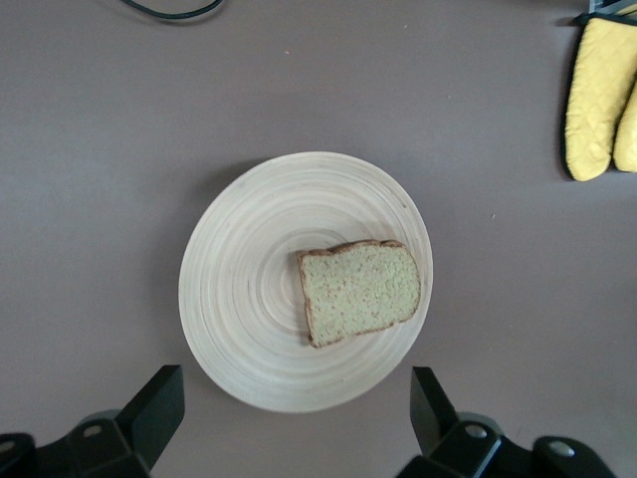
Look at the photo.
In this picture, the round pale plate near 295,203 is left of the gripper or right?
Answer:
left
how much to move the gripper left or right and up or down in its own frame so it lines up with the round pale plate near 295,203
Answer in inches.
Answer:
0.8 inches to the left and 3.3 inches up
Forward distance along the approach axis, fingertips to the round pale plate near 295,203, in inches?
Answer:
~10.9 inches
